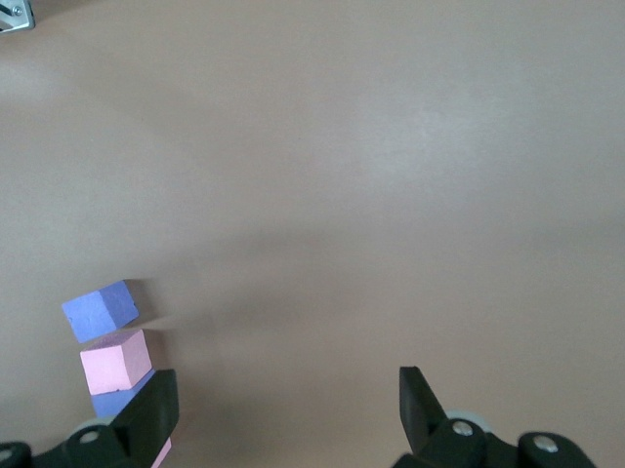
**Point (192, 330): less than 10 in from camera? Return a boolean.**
False

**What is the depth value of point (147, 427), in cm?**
I'd estimate 12 cm.

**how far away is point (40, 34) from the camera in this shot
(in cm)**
Point (40, 34) sits about 51 cm away.

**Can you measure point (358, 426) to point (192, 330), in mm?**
I'd say 283 mm.

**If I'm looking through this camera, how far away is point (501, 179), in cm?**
I'd say 50 cm.

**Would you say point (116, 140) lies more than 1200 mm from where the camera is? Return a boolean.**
False

